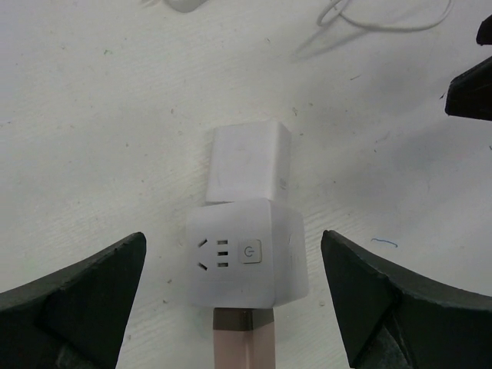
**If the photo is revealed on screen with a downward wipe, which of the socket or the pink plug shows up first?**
the socket

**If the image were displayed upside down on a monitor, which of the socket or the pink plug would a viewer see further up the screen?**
the pink plug

